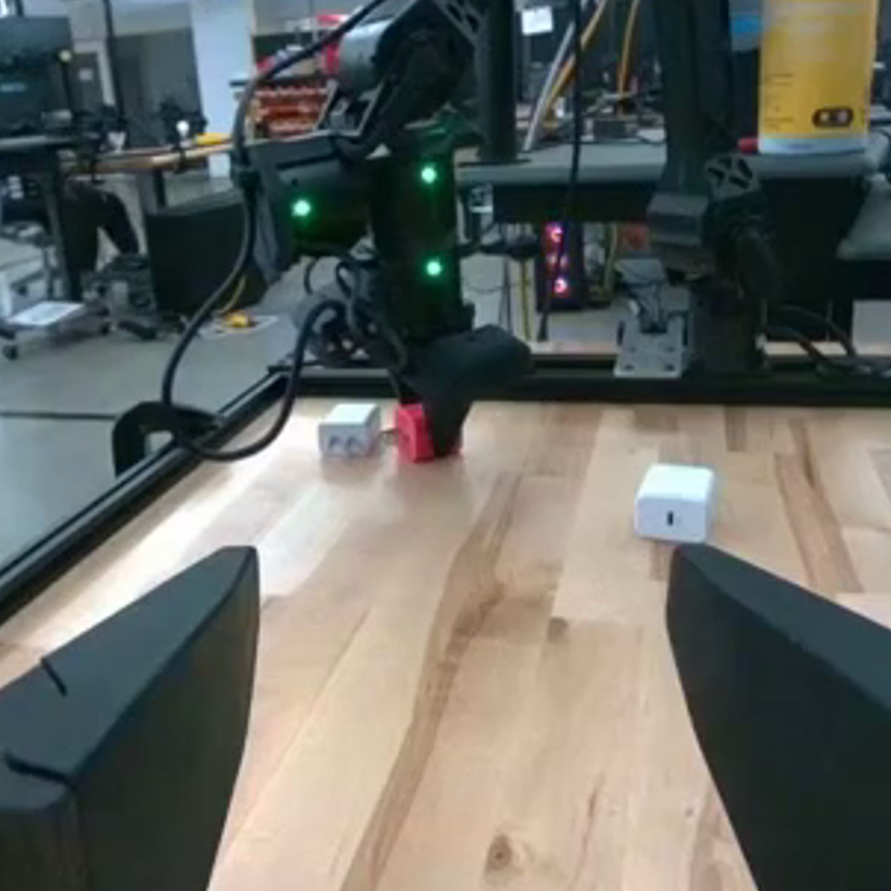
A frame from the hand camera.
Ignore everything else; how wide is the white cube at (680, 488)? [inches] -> 1.5 inches.
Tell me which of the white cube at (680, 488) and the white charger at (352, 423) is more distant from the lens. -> The white charger.
